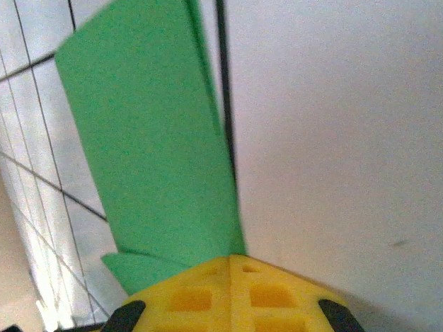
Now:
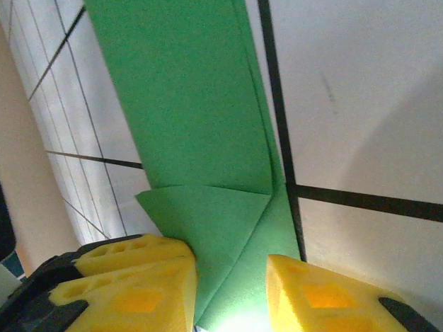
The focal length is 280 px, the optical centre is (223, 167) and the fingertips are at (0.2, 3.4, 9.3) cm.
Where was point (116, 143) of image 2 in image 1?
[77, 181]
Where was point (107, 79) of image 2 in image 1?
[73, 129]
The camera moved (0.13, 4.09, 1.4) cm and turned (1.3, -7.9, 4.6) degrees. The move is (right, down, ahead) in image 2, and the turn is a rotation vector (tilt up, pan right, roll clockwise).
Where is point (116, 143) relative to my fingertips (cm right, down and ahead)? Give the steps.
In image 1: (77, 181)
Lens distortion: small
Corrected for the turn = (77, 181) rotated by (-1.3, 7.9, -4.6) degrees = (125, 196)
Disparity in y = 196 - 143 = 53 px
Pixels from centre = 196 - 167 = 29 px
Depth = (focal length × move down - pixels from centre × move ahead) / disparity = (280 × 4.09 - 29 × 1.4) / 53 = (1145.2 - 40.6) / 53 = 1104.6 / 53 = 20.8 cm
Right of the camera = (x - centre x) × depth / focal length = (116 - 223) × 20.8 / 280 = -7.9 cm
Down from the camera = (y - centre y) × depth / focal length = (143 - 167) × 20.8 / 280 = -1.8 cm
Offset = (right, down, depth) - fingertips = (-7.9, -1.8, 20.8) - (0.2, 3.4, 9.3) = (-8.1, -5.2, 11.5) cm
Would the fingertips close on that exact spot? no
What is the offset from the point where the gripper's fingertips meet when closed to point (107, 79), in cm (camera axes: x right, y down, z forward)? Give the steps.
In image 1: (73, 129)
Lens distortion: small
Corrected for the turn = (73, 129) rotated by (-1.3, 7.9, -4.6) degrees = (118, 147)
Disparity in y = 147 - 79 = 68 px
Pixels from centre = 147 - 167 = -20 px
Depth = (focal length × move down - pixels from centre × move ahead) / disparity = (280 × 4.09 - (-20) × 1.4) / 68 = (1145.2 - (-28)) / 68 = 1173.2 / 68 = 17.3 cm
Right of the camera = (x - centre x) × depth / focal length = (107 - 223) × 17.3 / 280 = -7.2 cm
Down from the camera = (y - centre y) × depth / focal length = (79 - 167) × 17.3 / 280 = -5.4 cm
Offset = (right, down, depth) - fingertips = (-7.2, -5.4, 17.3) - (0.2, 3.4, 9.3) = (-7.4, -8.8, 8.0) cm
Would the fingertips close on that exact spot? no
